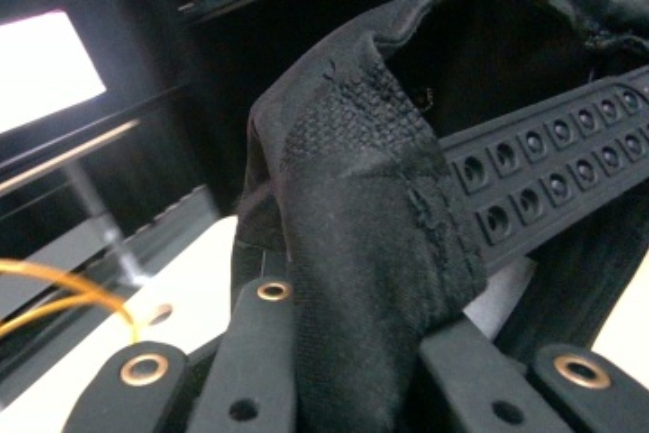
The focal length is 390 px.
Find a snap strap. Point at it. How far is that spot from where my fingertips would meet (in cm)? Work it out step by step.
Where the fingertips would meet: at (320, 239), depth ~ 11.2 cm
Snap strap: at (552, 170), depth ~ 9.3 cm
Ahead = object depth - fingertip depth = 9.3 - 11.2 = -1.9 cm
Right of the fingertips ~ 5.4 cm
Down from the fingertips ~ -1.8 cm
Straight-line distance = sqrt(ahead**2 + right**2 + down**2) = sqrt((-1.9)**2 + 5.4**2 + (-1.8)**2) = 6.0 cm
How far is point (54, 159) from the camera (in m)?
1.125
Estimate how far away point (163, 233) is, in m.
2.325
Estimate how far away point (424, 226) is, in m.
0.066
